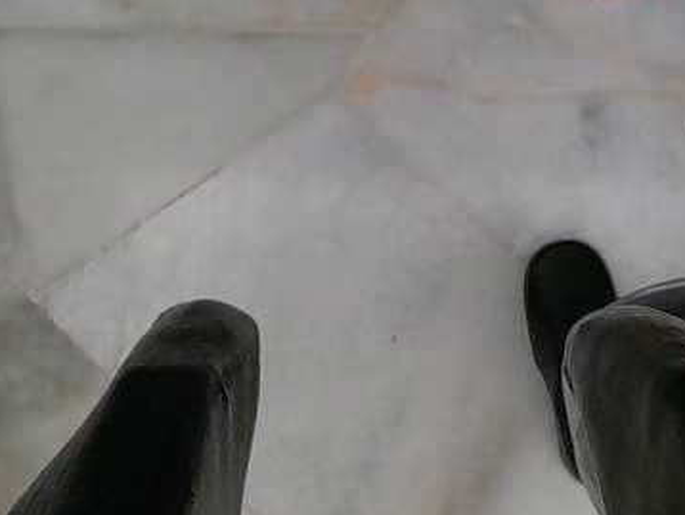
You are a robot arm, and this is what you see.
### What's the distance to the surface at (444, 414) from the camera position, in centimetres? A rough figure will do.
Approximately 65 centimetres.

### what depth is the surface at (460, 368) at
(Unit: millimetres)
Approximately 648 millimetres.

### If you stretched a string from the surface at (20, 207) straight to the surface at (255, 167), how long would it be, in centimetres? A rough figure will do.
Approximately 22 centimetres.

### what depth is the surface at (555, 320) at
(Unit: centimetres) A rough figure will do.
Approximately 60 centimetres.

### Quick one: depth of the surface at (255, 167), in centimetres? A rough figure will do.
Approximately 67 centimetres.

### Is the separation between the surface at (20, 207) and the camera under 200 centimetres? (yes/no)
Yes.

